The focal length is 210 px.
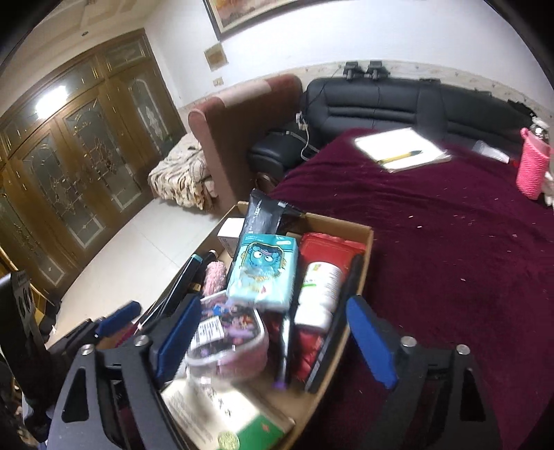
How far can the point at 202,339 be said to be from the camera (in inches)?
5.70

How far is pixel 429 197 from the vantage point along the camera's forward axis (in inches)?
11.07

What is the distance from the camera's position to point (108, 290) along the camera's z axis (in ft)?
5.15

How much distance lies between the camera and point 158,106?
7.325 ft

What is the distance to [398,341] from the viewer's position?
0.221ft

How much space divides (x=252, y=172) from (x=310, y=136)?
0.46 meters

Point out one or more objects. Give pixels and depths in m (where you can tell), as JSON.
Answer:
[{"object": "pink-sleeved bottle", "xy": [532, 163]}, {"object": "maroon cloth", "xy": [450, 242], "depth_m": 0.216}, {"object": "yellow pen", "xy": [399, 157], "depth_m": 0.375}, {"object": "pouch", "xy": [229, 336], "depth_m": 0.145}]

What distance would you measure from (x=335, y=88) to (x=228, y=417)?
1.59 meters

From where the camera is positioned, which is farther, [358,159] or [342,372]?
[358,159]

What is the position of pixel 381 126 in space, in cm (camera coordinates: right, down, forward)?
(65.0, -67.7, 104.0)

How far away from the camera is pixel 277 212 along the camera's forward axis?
0.23 metres

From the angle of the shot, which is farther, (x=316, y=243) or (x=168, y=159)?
(x=168, y=159)

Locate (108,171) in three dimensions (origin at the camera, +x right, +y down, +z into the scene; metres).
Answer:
(-2.118, -0.863, 2.027)

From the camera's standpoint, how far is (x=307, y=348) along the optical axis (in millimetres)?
164

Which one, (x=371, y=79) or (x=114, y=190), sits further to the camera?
(x=114, y=190)

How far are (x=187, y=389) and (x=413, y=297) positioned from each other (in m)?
0.24

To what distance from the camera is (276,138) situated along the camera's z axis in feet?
4.12

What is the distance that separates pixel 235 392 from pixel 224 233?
0.18 meters
